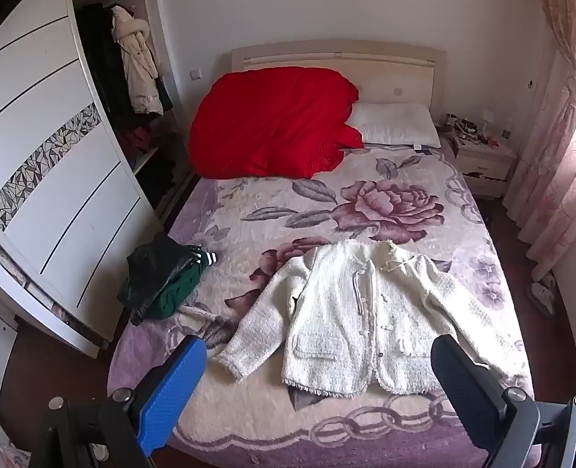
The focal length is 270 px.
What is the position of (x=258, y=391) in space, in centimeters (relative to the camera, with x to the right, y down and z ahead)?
(-9.0, 42.6, 64.4)

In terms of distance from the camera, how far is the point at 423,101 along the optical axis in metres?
1.52

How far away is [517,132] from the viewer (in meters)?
1.25

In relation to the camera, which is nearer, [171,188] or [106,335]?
[106,335]

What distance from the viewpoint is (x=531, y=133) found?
1.01m

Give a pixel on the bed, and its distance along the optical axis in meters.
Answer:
[315,448], 0.518 meters

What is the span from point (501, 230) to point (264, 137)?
158.9 centimetres

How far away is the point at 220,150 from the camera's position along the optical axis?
1380 millimetres

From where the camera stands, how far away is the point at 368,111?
1.50 meters

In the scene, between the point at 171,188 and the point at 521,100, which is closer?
the point at 521,100

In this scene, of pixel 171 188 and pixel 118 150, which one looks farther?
pixel 171 188

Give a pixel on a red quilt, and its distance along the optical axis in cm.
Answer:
(271, 128), 131.8 cm

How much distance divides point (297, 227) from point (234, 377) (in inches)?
23.56

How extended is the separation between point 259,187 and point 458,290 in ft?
3.09

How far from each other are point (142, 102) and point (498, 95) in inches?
101.94

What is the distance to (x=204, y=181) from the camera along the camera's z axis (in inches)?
53.34

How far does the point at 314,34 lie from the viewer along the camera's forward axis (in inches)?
57.68

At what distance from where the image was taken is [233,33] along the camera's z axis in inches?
61.50

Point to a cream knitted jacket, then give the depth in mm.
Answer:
(350, 315), 744 mm

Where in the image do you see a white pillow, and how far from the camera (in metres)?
(394, 126), 1.428 metres

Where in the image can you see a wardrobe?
(44, 195)

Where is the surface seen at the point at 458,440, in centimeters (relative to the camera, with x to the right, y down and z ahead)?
(43.8, 54.3, 44.8)
